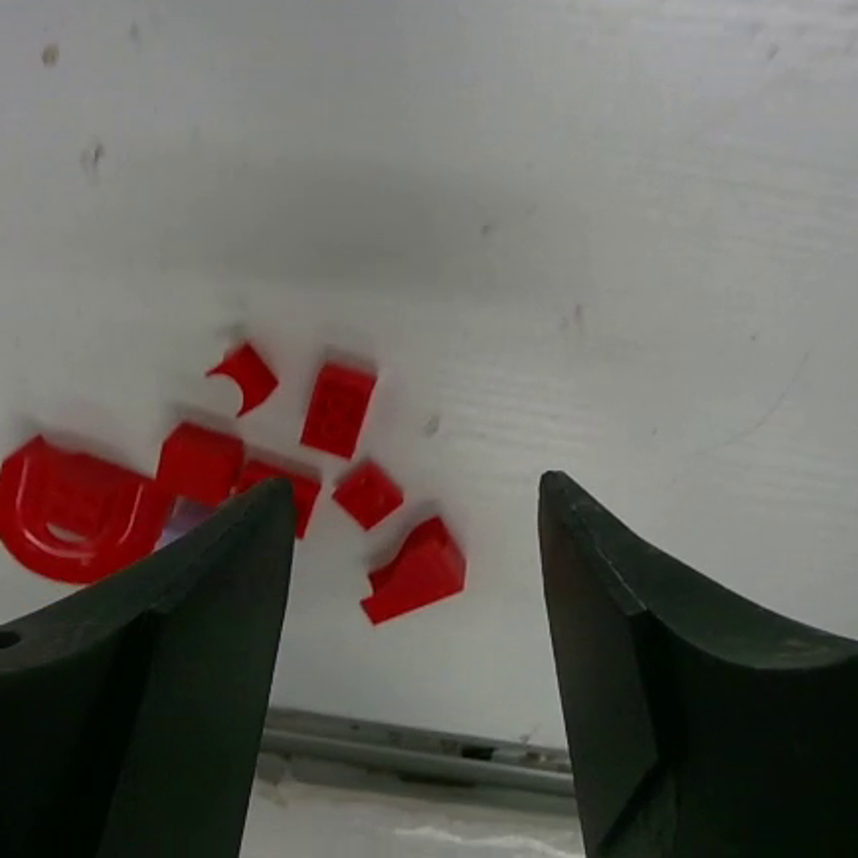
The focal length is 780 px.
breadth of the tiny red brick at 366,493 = 1.8 centimetres.
